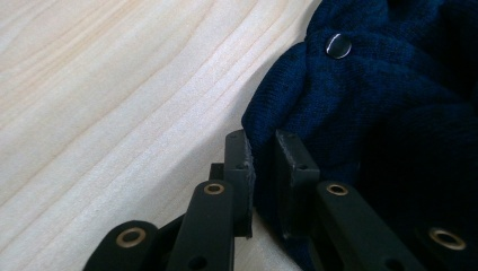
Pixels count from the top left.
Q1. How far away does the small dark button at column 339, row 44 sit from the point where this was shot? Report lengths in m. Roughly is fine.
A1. 0.11 m.

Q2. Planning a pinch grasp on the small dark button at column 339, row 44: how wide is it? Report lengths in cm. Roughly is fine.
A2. 1 cm.

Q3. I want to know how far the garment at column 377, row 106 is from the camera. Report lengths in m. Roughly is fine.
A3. 0.10 m.

